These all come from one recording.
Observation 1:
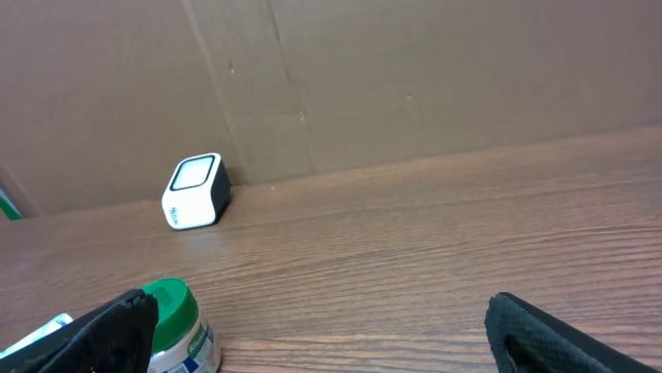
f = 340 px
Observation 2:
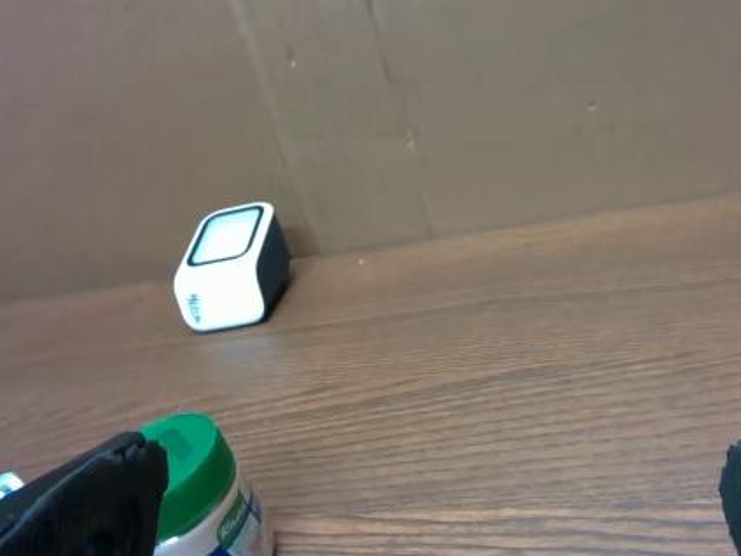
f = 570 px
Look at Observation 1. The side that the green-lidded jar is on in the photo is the left.
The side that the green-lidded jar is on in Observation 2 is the left.
